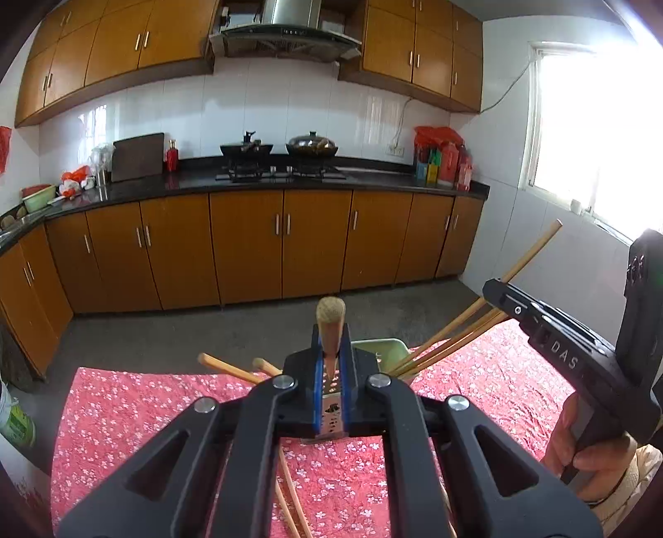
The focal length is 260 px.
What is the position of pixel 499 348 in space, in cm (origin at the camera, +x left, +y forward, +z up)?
(-40.9, 49.7, -19.0)

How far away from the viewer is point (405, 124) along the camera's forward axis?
71.21 inches

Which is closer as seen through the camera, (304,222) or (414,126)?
(304,222)

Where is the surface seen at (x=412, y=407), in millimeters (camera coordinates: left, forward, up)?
(-23, 61, -38)

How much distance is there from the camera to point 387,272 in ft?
5.694

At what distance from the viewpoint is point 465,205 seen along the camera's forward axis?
5.485 ft

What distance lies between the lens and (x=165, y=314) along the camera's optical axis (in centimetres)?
133.7

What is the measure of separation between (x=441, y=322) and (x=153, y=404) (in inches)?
64.80

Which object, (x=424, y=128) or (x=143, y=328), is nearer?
(x=143, y=328)

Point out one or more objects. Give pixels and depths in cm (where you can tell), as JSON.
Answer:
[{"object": "red floral tablecloth", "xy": [124, 414]}, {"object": "wooden chopstick", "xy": [330, 320]}, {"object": "perforated holder", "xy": [332, 407], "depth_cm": 24.3}, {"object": "counter", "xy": [290, 182], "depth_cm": 123.2}]

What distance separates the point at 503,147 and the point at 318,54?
149.6 centimetres

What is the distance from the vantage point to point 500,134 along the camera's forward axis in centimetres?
144.4

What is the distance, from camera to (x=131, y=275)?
1.126m

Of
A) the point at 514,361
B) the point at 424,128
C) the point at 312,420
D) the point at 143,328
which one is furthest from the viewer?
the point at 424,128

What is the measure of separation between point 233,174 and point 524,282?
2069 millimetres

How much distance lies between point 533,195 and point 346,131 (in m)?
1.456

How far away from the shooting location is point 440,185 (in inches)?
68.02

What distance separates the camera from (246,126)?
1.467 metres
